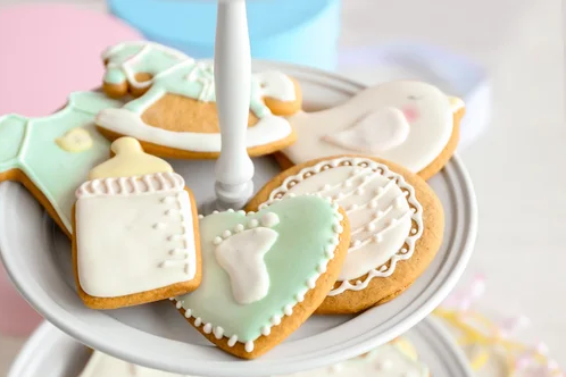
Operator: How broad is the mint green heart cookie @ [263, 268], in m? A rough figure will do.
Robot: 0.08
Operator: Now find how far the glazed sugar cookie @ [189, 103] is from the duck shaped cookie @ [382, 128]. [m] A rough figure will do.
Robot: 0.09
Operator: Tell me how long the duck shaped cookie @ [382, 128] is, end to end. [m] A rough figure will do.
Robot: 0.09
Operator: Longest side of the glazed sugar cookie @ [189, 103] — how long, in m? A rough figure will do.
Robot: 0.09
